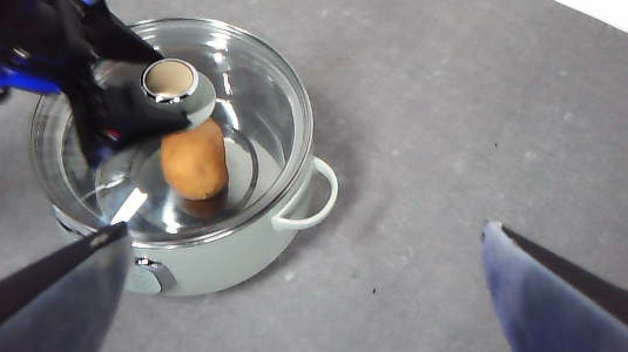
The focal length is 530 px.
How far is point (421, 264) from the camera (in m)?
0.550
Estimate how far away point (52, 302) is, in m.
0.094
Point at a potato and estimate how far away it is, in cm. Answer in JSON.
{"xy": [194, 155], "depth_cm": 49.0}
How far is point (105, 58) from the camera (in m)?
0.430
